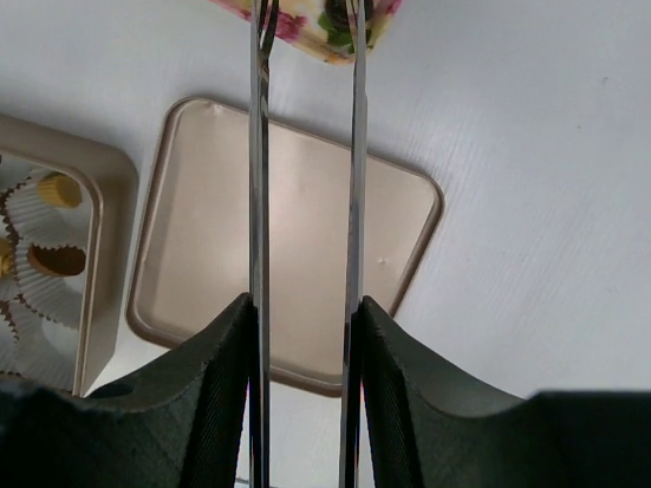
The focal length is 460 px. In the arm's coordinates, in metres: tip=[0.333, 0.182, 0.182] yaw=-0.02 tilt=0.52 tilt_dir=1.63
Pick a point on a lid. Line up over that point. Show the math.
Lid: pixel (288, 236)
Where the gripper would land: (321, 186)
Offset right in the picture ≈ -0.021 m
Offset up in the picture ≈ -0.036 m
Picture right, in the arm's axes = (cos(yaw), sin(yaw)) = (cos(-0.02), sin(-0.02)) = (1.000, -0.020)
Picture up, in the arm's axes = (-sin(yaw), cos(yaw)) = (0.020, 1.000)
Move = offset right × picture right + offset up × picture up = -0.021 × (1.000, -0.020) + (-0.036) × (0.020, 1.000) = (-0.022, -0.036) m
New position = tip + move = (0.333, 0.182) + (-0.022, -0.036) = (0.311, 0.146) m
Length of the move = √((-0.022)² + (-0.036)²) = 0.042 m
Lined up before moving (within 0.02 m)? 0.042 ≥ 0.02, so no
